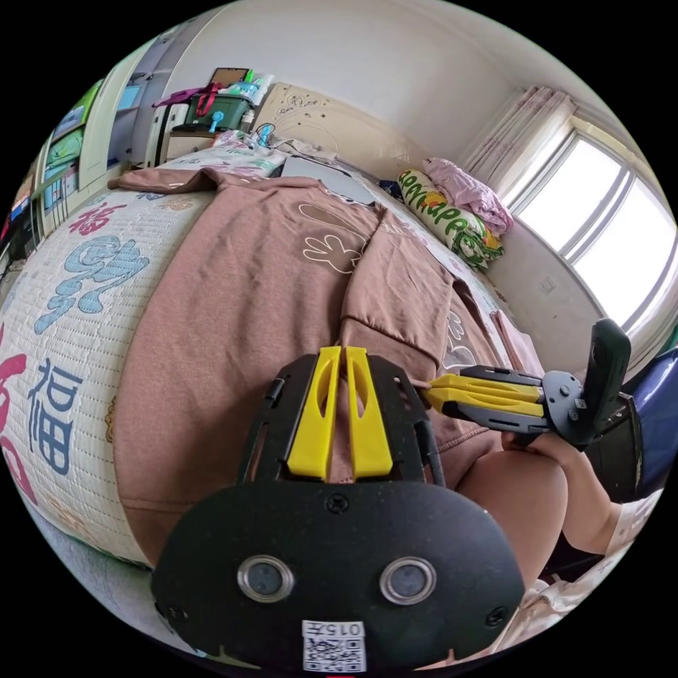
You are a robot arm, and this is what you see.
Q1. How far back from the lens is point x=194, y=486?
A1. 4.5 inches

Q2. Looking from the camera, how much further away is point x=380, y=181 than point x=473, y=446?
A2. 77.2 inches

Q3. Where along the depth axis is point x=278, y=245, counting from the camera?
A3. 13.8 inches

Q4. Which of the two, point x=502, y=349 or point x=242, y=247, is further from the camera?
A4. Point x=502, y=349

